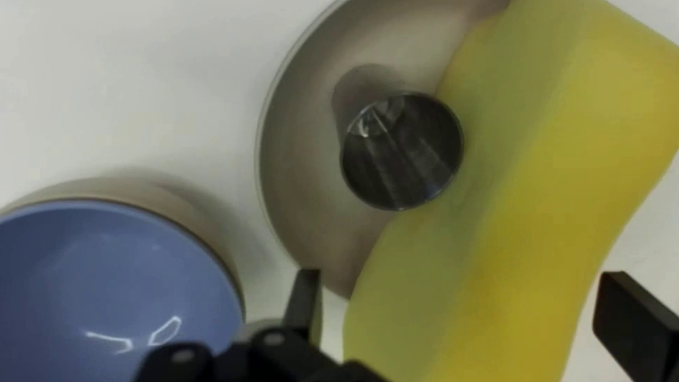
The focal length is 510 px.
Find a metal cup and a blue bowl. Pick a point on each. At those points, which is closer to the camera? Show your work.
Metal cup: at (402, 153), depth ≈ 26.2 cm
Blue bowl: at (77, 314), depth ≈ 32.1 cm
Comparison: 26.2 < 32.1
Answer: metal cup
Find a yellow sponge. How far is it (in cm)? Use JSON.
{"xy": [524, 222], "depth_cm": 21.1}
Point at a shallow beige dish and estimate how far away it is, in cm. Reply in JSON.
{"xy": [294, 159], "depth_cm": 31.5}
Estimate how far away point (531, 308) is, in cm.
21.8
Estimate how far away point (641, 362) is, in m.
0.135
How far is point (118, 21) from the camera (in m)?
0.275
